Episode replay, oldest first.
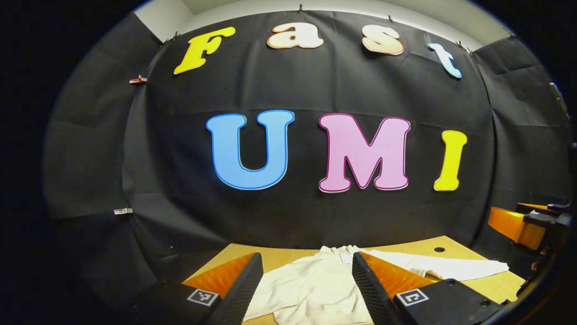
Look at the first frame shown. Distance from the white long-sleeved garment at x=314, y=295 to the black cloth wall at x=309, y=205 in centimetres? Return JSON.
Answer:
{"value_cm": 36.8}
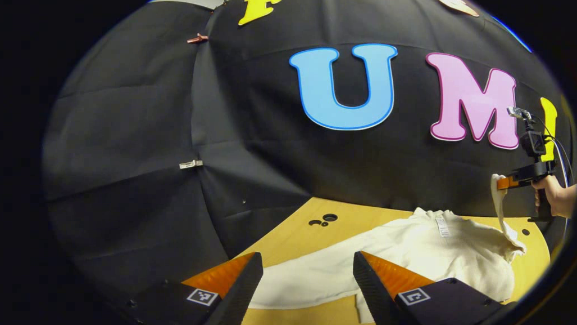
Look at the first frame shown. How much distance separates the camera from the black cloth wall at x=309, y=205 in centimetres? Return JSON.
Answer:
{"value_cm": 65.0}
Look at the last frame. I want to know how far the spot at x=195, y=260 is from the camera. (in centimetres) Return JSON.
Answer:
{"value_cm": 61.5}
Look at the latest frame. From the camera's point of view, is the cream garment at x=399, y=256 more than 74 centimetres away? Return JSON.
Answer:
{"value": false}
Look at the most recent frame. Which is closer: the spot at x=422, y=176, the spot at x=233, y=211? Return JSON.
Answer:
{"value": "spot at x=422, y=176"}
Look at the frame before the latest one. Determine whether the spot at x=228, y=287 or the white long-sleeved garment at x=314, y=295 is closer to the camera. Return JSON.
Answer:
{"value": "spot at x=228, y=287"}
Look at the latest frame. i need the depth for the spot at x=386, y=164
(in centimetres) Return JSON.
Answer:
{"value_cm": 52.0}
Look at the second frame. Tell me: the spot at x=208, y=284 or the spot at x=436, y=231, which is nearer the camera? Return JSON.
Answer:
{"value": "spot at x=208, y=284"}
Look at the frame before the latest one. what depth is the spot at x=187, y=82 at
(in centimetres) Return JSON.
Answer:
{"value_cm": 63.8}
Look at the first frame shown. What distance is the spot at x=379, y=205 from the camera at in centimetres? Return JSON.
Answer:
{"value_cm": 61.4}
